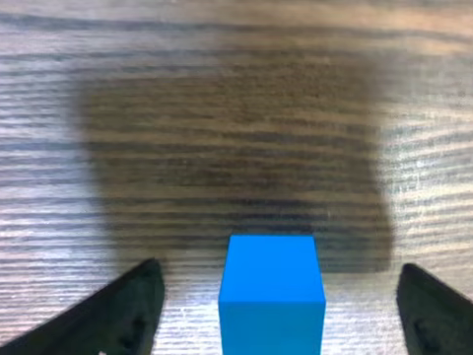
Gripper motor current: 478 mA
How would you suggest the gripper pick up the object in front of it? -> Center the fingers on its two opposite flat sides and close them gently until it is held firmly.
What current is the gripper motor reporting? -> 478 mA
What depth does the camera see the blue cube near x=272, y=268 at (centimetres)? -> 8.6
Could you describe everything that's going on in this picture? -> A bright blue block sits on a dark brown surface with streaky wood grain. Two blurry dark gripper fingertips reach in from the bottom, one on each side of the block. A broad shadow falls across the middle of the surface, with brighter areas on the left and right.
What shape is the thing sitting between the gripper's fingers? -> A cube or block
